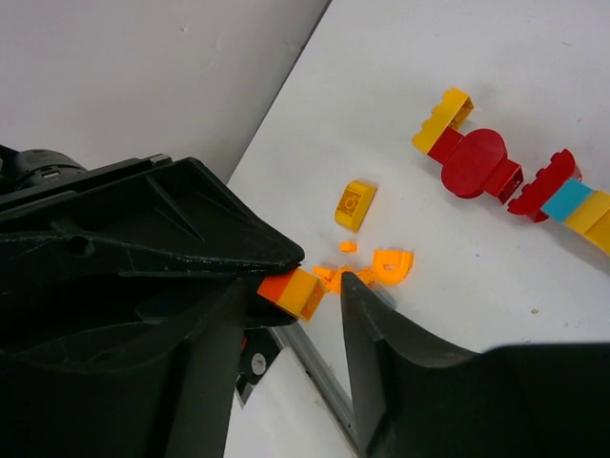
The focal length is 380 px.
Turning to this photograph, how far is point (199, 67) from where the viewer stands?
0.650 metres

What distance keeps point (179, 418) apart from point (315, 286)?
7.8cm

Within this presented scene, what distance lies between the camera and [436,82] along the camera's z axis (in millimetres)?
442

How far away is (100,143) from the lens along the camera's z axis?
0.634 m

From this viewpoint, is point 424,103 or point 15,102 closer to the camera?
point 424,103

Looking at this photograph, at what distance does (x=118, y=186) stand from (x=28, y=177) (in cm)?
7.9

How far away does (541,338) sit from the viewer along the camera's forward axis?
313mm

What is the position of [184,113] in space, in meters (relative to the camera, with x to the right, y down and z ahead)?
(-0.223, -0.216, 0.682)

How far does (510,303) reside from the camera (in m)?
0.336

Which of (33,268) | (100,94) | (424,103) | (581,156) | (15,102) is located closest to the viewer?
(33,268)

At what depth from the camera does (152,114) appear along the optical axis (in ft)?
2.146

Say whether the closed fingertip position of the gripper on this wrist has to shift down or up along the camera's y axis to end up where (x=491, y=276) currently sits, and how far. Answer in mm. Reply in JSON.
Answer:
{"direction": "down", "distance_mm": 23}

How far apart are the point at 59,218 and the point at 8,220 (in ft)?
0.050

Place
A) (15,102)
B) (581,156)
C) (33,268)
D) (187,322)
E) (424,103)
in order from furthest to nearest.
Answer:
(15,102) > (424,103) > (581,156) > (33,268) > (187,322)

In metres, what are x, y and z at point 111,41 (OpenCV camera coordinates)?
(-0.295, -0.286, 0.561)

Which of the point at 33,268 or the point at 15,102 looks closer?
the point at 33,268

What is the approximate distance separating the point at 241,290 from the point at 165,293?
5.7 centimetres

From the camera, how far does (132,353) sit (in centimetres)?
7.3

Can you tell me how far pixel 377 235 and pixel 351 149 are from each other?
13.4 centimetres

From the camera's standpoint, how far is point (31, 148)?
58.2 cm

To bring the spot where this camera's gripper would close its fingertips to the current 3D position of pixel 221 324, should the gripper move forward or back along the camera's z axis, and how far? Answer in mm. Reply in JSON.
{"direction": "back", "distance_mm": 51}

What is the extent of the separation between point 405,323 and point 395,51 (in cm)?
49.2

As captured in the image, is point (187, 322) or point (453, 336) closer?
point (187, 322)

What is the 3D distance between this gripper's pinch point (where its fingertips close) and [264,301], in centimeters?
1.4

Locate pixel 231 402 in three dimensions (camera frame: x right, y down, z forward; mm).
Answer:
(-21, 48, 105)

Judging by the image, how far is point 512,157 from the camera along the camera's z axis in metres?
0.362

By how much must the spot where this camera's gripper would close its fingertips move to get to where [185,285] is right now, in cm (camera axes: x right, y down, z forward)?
(-4.9, 0.5, 1.8)
